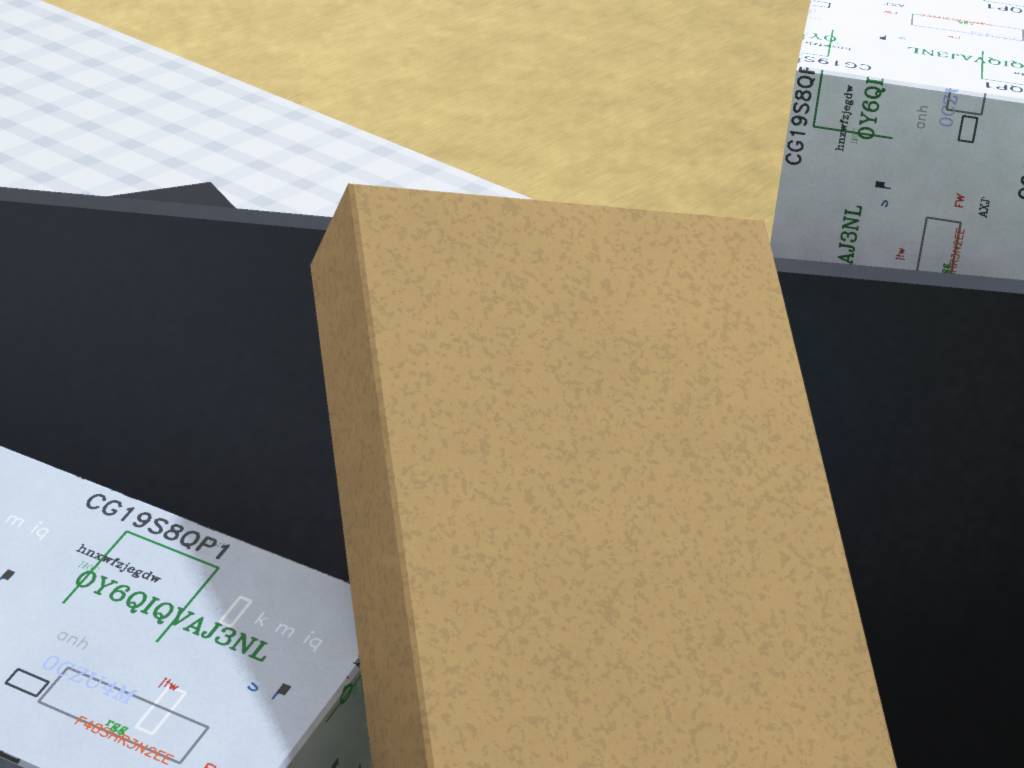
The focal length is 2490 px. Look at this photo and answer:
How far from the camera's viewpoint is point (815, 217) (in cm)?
59.3

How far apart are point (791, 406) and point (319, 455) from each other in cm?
15.9

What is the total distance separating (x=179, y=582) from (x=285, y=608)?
0.021 m

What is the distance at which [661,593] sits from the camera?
43.0cm

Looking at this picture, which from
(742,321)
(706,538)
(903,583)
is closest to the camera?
(706,538)

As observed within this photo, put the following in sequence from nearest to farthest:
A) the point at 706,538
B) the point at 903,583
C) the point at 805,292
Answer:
1. the point at 706,538
2. the point at 805,292
3. the point at 903,583

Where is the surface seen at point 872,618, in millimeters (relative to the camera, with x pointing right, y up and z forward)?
(87, -57, 605)

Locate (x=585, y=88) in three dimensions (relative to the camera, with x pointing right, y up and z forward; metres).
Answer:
(0.096, 0.386, 3.259)

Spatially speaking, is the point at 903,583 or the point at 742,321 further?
the point at 903,583

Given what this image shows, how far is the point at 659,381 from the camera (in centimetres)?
45.5

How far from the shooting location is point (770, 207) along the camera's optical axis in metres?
2.981

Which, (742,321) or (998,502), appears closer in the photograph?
(742,321)

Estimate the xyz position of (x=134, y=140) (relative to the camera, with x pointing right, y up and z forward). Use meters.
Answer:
(-0.152, 0.098, 1.006)

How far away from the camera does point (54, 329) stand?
57.3 cm

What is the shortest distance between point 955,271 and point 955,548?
0.066 m

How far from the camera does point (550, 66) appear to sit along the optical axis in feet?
10.878

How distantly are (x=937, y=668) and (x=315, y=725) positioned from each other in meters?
0.232

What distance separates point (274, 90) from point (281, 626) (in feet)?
9.074

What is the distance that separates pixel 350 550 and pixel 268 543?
0.524 feet

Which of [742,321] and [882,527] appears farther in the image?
[882,527]

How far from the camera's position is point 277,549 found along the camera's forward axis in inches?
23.65

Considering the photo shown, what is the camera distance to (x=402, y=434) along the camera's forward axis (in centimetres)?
43.0

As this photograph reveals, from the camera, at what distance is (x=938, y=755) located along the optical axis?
62.4 cm
